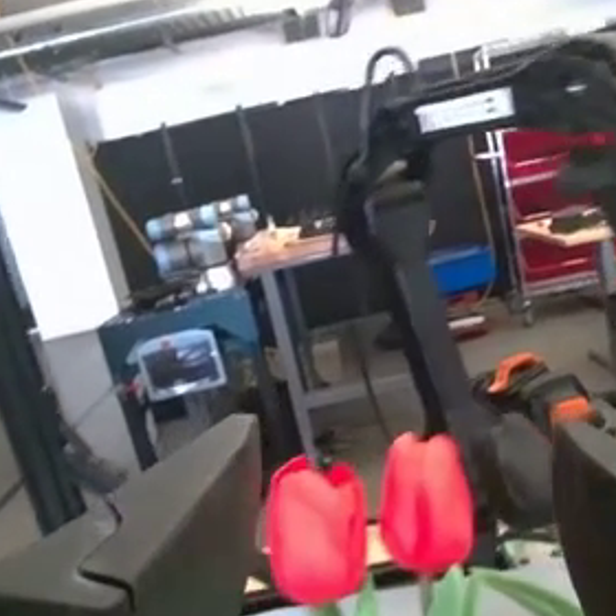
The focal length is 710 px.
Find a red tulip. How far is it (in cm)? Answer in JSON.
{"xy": [313, 496], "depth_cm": 23.6}
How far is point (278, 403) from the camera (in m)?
2.923
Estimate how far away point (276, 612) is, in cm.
67.2
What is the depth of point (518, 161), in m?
4.192
